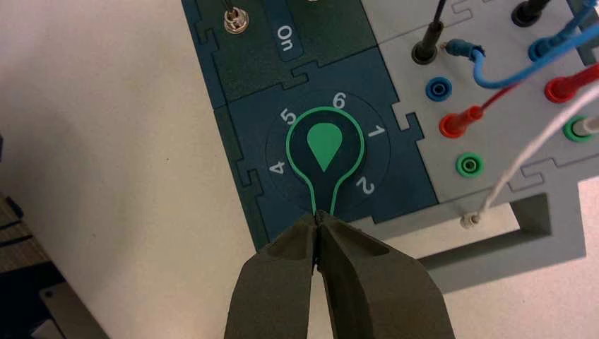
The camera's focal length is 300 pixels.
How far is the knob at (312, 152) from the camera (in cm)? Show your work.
Real size: about 3.9 cm
Edge pixels: (286, 137), (351, 174)
Size in pixels = sqrt((351 - 286)^2 + (174 - 137)^2) = 75 px
Distance = focal length * real size / size in pixels = 300 * 3.9 / 75 = 15.6 cm
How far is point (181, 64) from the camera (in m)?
0.30
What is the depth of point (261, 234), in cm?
18.1
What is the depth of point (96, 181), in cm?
30.6
